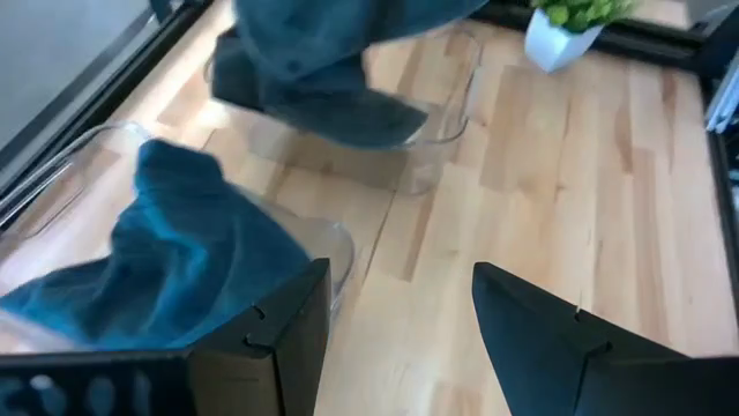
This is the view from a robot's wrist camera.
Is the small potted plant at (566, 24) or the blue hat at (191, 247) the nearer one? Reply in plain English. Between the small potted plant at (566, 24) and the blue hat at (191, 247), the one closer to the camera is the blue hat.
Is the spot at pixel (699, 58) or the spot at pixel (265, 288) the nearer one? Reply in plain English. Between the spot at pixel (699, 58) and the spot at pixel (265, 288), the one closer to the camera is the spot at pixel (265, 288).
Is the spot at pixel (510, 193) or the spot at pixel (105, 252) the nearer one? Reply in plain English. Between the spot at pixel (510, 193) and the spot at pixel (105, 252), the one closer to the camera is the spot at pixel (105, 252).
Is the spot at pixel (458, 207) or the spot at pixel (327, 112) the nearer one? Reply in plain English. Between the spot at pixel (458, 207) and the spot at pixel (327, 112), the one closer to the camera is the spot at pixel (327, 112).
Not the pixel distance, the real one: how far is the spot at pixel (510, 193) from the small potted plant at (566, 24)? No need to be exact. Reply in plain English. A string stretched from the spot at pixel (510, 193) to the small potted plant at (566, 24) would measure 23 cm.
